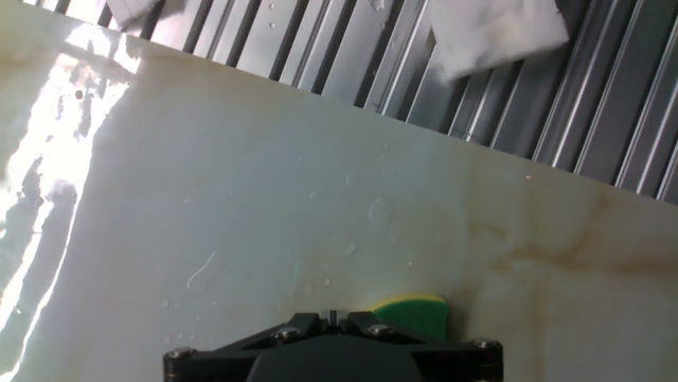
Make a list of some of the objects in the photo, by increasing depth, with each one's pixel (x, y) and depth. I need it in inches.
- green and yellow sponge: [426, 314], 15.9 in
- white foam block: [471, 36], 16.0 in
- metal drain rack: [601, 105], 17.1 in

